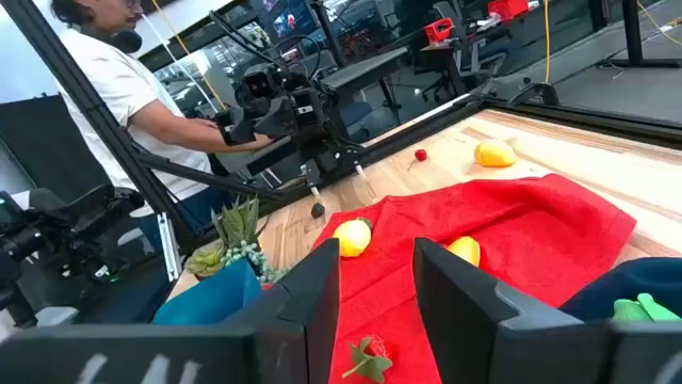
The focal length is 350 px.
Need to know how much deeper point (256, 176) is than point (431, 225). No need to be exact.
About 31 in.
Where along the depth axis is point (344, 195), counting from the camera? No need to be exact.
Maybe 27 in.
Is point (465, 115) further back in the scene than point (391, 276)?
Yes.
What's the distance between point (638, 308) and point (465, 115)? No need to be exact.
I get 24 in.
